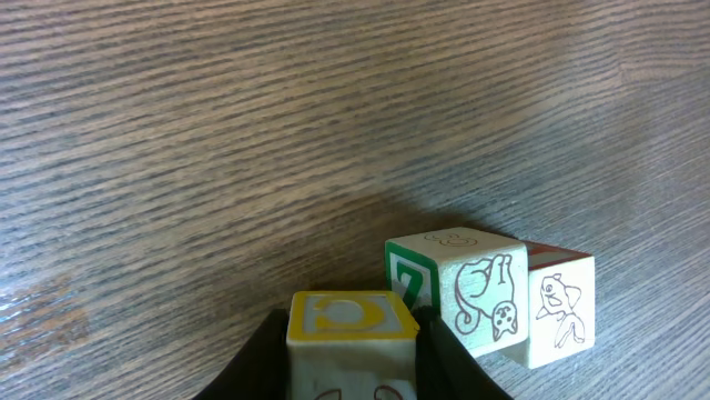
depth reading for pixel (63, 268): 8.8 cm
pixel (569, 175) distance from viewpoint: 15.1 cm
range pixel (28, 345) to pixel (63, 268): 2.0 cm
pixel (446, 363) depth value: 6.6 cm
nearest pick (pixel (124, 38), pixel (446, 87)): Pixel (124, 38)
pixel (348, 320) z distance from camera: 8.3 cm
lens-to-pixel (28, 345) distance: 8.6 cm
